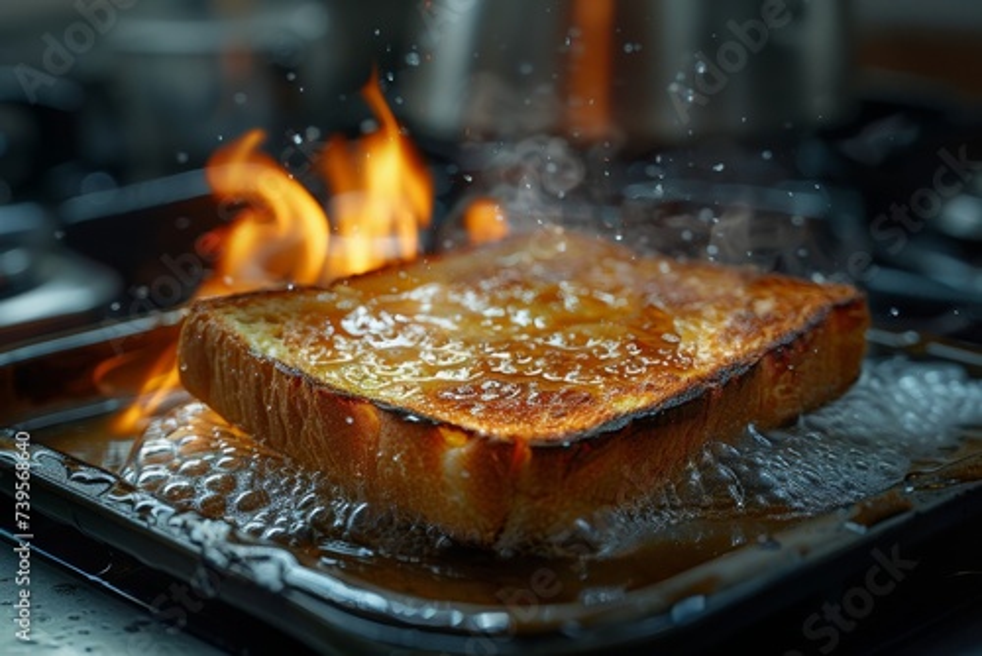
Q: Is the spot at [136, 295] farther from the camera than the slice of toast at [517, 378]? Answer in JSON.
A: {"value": true}
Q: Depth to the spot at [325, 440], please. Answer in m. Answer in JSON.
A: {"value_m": 0.412}
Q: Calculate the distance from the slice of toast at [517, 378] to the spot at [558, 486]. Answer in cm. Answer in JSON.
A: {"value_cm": 3.6}
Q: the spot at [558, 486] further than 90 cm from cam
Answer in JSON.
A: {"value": false}
